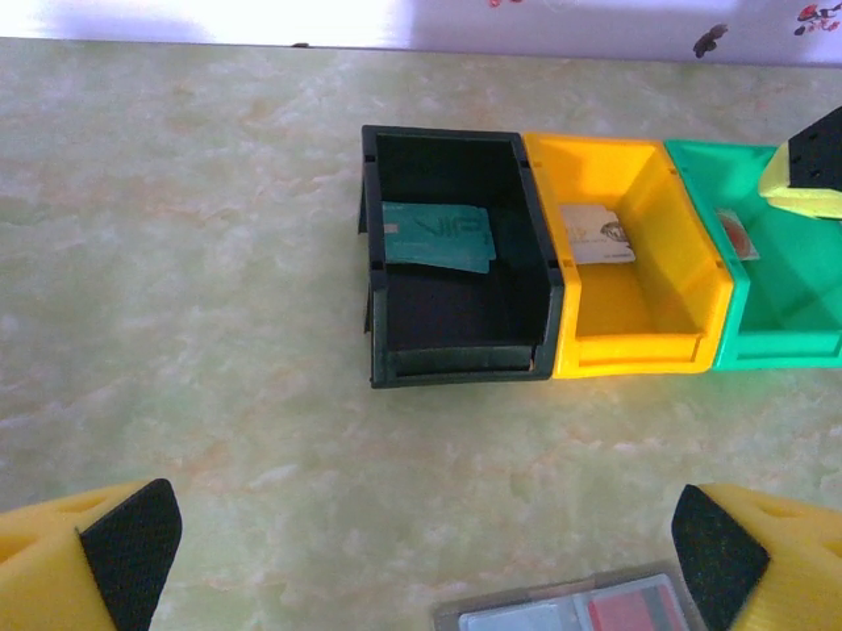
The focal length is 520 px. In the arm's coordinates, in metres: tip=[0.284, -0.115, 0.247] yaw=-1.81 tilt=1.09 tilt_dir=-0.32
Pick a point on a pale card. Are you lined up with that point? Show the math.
Pale card: at (599, 234)
Where the gripper would land if lowered straight down: (362, 590)
Error right in the picture ≈ 0.178 m
Error up in the picture ≈ 0.272 m
Picture right, in the arm's axes = (cos(yaw), sin(yaw)) = (cos(-1.81), sin(-1.81)) = (-0.237, -0.972)
Picture up, in the arm's axes = (-sin(yaw), cos(yaw)) = (0.972, -0.237)
Move = error right * picture right + error up * picture up = 0.178 * (-0.237, -0.972) + 0.272 * (0.972, -0.237) = (0.222, -0.237) m
Target = tip + move = (0.284, -0.115) + (0.222, -0.237) = (0.506, -0.352) m
Distance to move = sqrt(0.222^2 + (-0.237)^2) = 0.325 m
Lined up (within 0.02 m)? 0.325 >= 0.02, so no
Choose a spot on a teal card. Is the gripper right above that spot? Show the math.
Teal card: at (438, 237)
Where the gripper would land if lowered straight down: (362, 590)
Error right in the picture ≈ 0.040 m
Error up in the picture ≈ 0.249 m
Picture right, in the arm's axes = (cos(yaw), sin(yaw)) = (cos(-1.81), sin(-1.81)) = (-0.237, -0.972)
Picture up, in the arm's axes = (-sin(yaw), cos(yaw)) = (0.972, -0.237)
Move = error right * picture right + error up * picture up = 0.040 * (-0.237, -0.972) + 0.249 * (0.972, -0.237) = (0.233, -0.098) m
Target = tip + move = (0.284, -0.115) + (0.233, -0.098) = (0.517, -0.213) m
Distance to move = sqrt(0.233^2 + (-0.098)^2) = 0.253 m
Lined up (within 0.02 m)? 0.253 >= 0.02, so no
